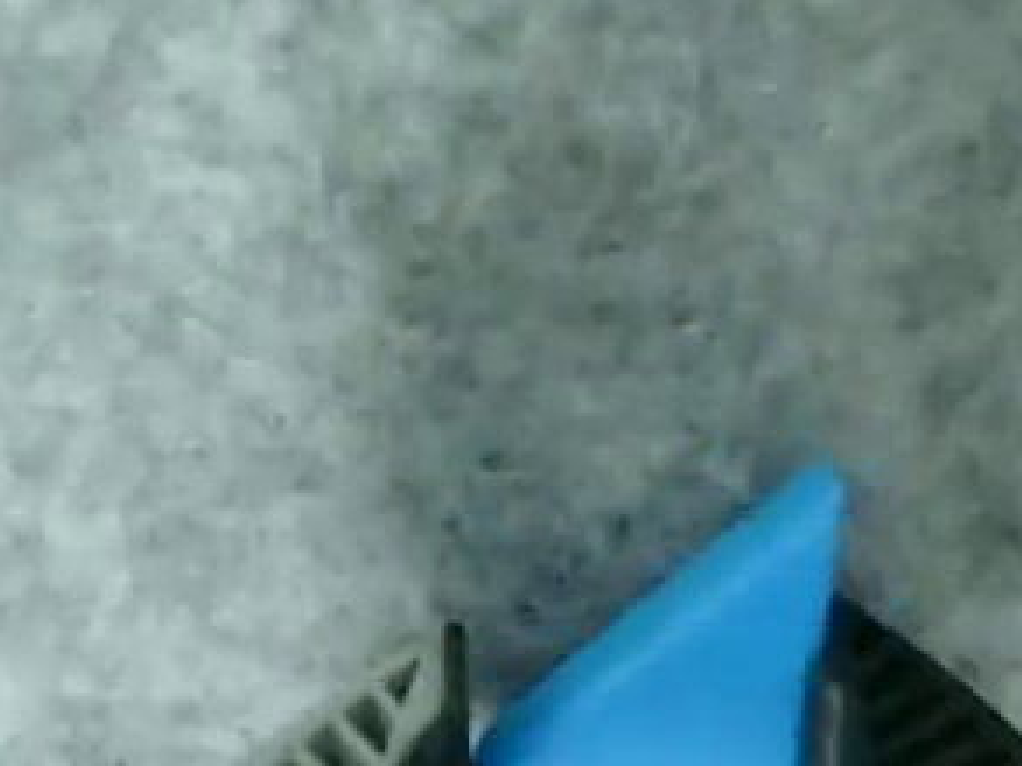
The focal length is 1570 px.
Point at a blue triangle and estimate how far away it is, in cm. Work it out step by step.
Location: (687, 760)
Edges: (498, 713), (813, 758)
Size in pixels = √((813 - 498)² + (758 - 713)²) = 318 px
Real size ≈ 2.4 cm
Distance from the camera = focal length · real size / size in pixels = 1570 · 2.4 / 318 = 11.8 cm
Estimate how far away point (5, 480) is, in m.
0.118
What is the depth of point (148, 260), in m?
0.113
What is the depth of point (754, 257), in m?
0.113
